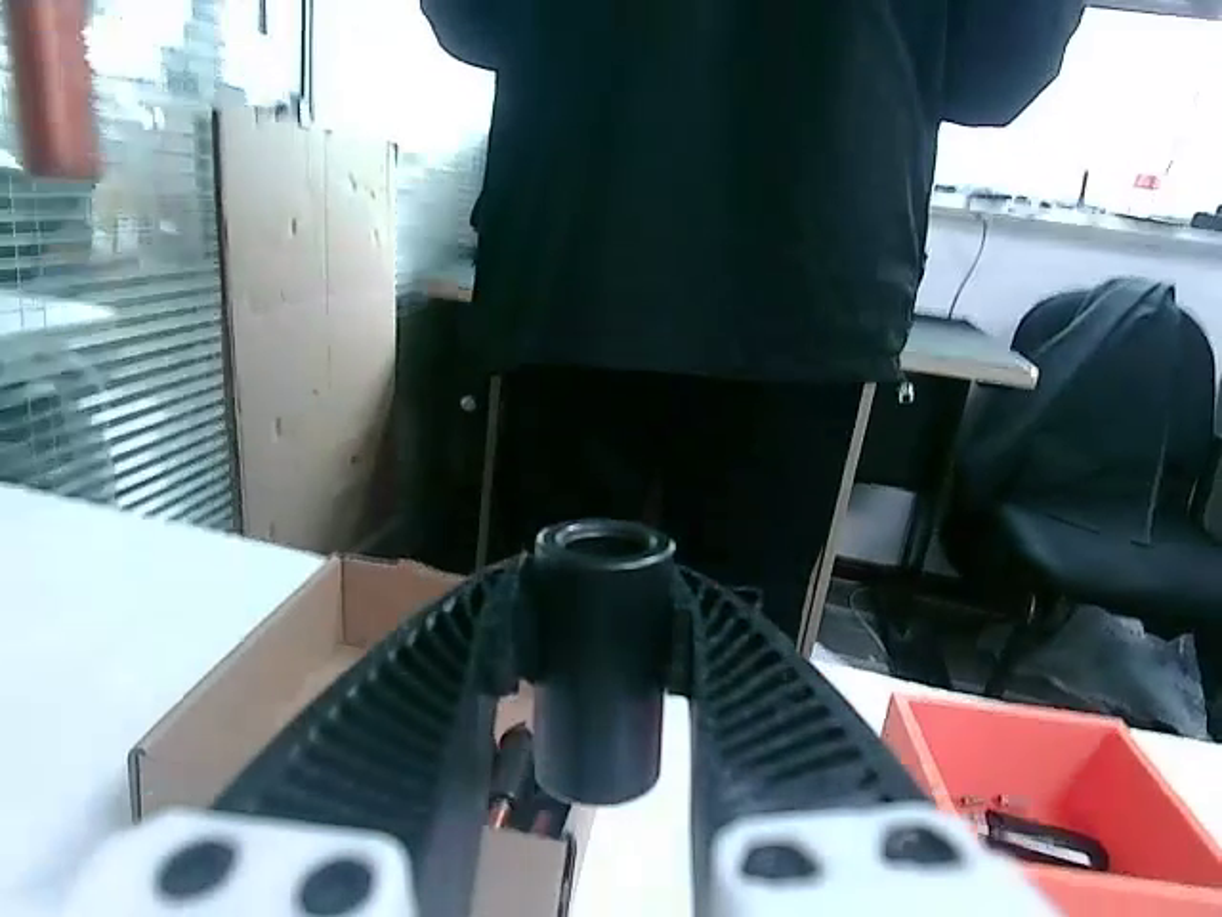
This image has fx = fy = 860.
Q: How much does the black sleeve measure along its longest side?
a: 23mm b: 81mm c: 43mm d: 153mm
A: c: 43mm
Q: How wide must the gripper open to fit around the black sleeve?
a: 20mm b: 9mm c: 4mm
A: a: 20mm
